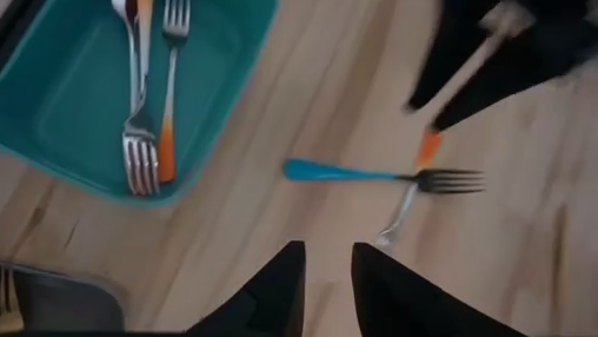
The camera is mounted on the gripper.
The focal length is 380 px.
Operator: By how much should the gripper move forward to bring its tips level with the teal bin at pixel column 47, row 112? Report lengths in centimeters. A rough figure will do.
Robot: 20 cm
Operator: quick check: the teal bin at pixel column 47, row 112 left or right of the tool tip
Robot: left
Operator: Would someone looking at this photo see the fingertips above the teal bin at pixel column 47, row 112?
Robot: no
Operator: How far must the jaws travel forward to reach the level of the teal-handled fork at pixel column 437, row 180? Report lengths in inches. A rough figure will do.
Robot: 11 in
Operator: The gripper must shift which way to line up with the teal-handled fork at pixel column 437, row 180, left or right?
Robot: right
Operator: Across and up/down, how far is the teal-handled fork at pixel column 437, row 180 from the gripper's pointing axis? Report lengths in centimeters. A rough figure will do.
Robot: 13 cm to the right, then 6 cm down
